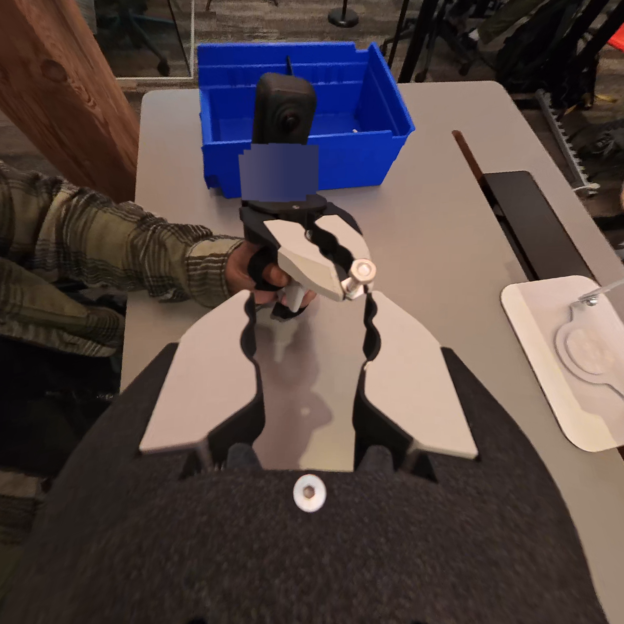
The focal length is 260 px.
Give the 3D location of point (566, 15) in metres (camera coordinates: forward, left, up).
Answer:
(1.599, -1.557, 1.813)

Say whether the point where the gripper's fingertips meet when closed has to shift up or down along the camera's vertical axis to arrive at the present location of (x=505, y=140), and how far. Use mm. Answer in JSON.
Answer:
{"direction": "up", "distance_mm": 330}

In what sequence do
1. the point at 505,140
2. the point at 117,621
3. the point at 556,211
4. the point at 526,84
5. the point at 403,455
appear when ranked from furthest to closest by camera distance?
1. the point at 526,84
2. the point at 505,140
3. the point at 556,211
4. the point at 403,455
5. the point at 117,621

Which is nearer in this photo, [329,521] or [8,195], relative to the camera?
[329,521]

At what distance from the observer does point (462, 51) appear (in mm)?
1870

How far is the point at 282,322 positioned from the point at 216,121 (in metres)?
0.395

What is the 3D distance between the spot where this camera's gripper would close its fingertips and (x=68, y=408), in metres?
0.349

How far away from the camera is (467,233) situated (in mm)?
428

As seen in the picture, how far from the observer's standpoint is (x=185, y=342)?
0.297ft

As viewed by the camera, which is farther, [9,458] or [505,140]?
[505,140]

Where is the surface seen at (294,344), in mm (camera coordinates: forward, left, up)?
(340, 23, -43)

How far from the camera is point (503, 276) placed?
402mm

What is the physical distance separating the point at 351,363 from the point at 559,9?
8.897 ft

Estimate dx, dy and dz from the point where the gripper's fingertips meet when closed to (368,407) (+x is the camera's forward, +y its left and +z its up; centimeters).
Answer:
(-7.3, -1.5, -3.5)

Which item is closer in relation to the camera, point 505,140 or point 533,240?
point 533,240

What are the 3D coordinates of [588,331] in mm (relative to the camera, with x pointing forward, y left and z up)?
(365, -385, -27)

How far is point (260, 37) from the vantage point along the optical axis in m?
1.933

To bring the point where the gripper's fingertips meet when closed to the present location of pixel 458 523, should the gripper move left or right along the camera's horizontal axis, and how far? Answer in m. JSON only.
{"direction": "right", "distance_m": 0.025}

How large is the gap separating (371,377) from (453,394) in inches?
0.89

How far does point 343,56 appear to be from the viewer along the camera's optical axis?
0.432m

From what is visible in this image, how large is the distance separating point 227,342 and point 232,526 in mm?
56

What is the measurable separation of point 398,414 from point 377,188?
1.509ft

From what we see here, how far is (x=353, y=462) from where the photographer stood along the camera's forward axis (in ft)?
0.967

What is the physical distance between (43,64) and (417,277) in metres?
0.727

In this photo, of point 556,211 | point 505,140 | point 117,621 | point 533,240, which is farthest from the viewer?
point 505,140

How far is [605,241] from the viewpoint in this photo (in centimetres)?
44.3

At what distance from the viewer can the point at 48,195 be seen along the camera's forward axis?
11.61 inches
